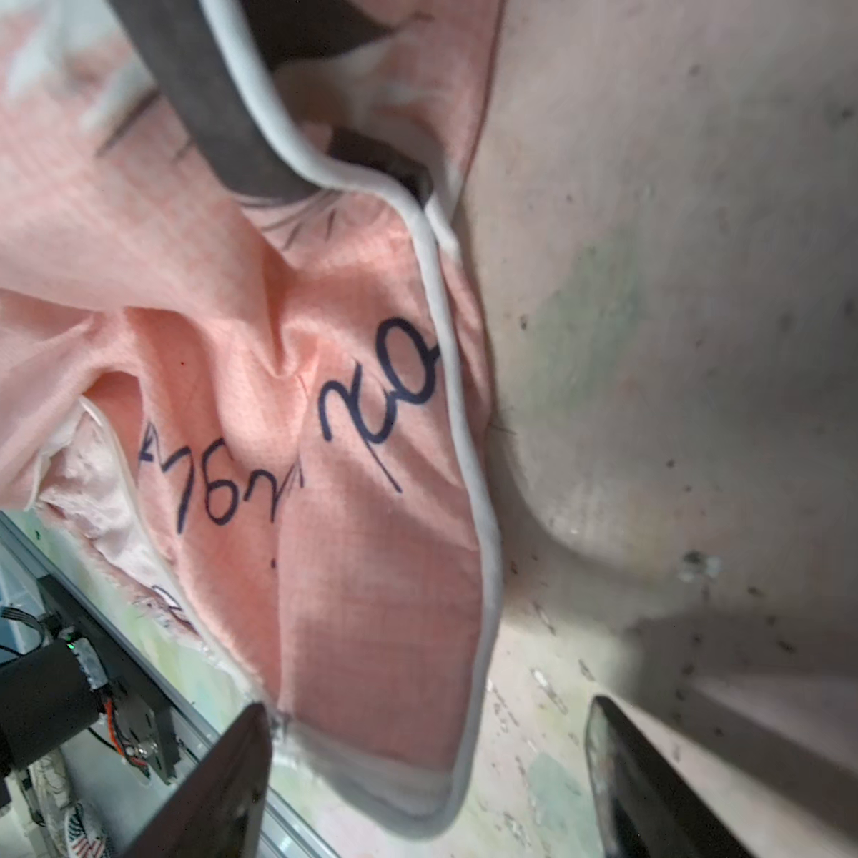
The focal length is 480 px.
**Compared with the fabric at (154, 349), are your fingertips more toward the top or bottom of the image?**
bottom

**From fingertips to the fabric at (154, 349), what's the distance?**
approximately 11.4 cm

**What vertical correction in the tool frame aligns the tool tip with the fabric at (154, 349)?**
up by 4.8 cm

